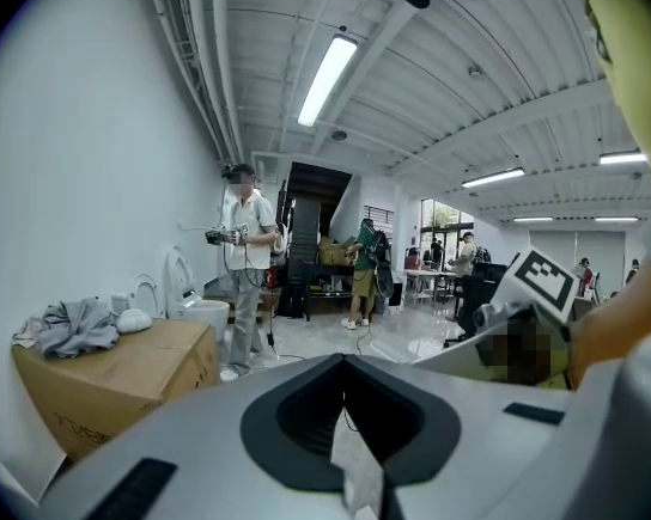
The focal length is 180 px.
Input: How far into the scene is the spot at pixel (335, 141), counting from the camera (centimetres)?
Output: 263.9 cm.
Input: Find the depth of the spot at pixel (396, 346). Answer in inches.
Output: 73.1 in.
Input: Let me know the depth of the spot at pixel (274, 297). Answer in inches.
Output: 108.8 in.
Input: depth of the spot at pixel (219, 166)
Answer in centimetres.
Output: 288.2 cm.
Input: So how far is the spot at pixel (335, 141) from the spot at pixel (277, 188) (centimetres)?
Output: 217.2 cm.
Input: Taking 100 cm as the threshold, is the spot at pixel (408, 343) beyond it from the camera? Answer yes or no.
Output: Yes.
